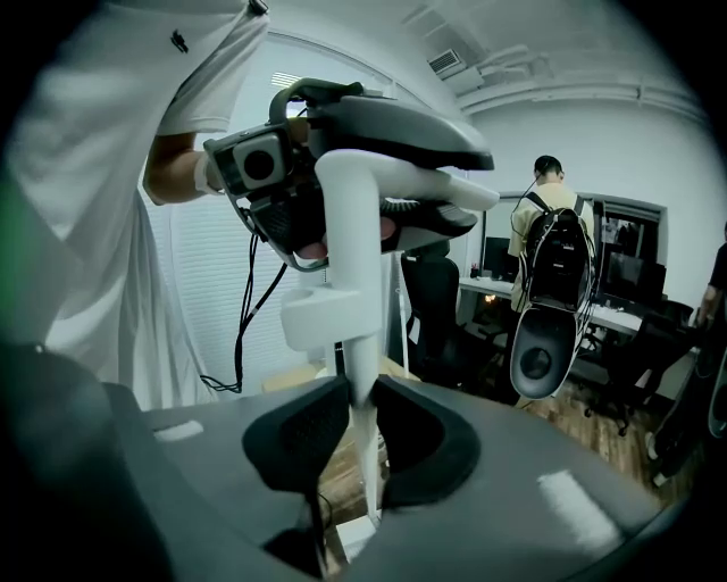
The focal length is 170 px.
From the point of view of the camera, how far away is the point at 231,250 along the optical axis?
0.686 metres

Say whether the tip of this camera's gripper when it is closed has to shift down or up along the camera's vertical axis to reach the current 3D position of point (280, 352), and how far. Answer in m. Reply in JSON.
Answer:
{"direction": "down", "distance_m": 0.297}

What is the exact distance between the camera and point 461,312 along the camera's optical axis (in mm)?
2046

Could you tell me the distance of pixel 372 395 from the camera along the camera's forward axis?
0.081 m

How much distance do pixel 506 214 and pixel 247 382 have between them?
3003 millimetres

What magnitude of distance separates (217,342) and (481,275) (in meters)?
2.503

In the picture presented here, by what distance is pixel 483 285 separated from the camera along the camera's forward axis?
4.821 feet

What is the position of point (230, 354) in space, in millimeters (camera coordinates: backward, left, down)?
(-766, 714, 345)

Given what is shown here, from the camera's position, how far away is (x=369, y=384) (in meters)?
0.079

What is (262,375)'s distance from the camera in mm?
864

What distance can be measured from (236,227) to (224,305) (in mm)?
381

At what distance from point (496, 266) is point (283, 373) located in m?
2.274

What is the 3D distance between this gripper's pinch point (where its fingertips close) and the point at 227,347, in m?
0.989

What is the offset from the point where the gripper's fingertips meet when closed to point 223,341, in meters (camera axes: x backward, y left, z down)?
(-0.631, 0.719, 0.215)

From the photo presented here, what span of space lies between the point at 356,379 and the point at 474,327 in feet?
8.866

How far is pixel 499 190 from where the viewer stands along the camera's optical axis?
1.559 m

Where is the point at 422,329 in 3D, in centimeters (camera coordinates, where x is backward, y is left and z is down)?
(-96.3, -35.2, 22.6)

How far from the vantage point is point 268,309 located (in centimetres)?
81.5

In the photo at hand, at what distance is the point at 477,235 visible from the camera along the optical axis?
6.438ft

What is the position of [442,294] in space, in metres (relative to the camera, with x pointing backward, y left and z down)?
(-0.764, -0.379, 0.021)

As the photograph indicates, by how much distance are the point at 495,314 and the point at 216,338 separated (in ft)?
10.097
